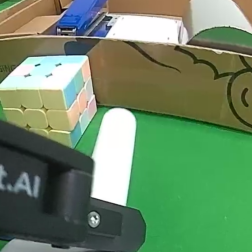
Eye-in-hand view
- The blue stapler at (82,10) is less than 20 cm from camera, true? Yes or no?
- no
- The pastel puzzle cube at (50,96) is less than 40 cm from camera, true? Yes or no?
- yes
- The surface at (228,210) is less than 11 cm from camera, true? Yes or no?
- no
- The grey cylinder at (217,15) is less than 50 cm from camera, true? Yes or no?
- yes
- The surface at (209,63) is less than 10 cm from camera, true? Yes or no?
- no
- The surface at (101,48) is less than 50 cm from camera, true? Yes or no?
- yes
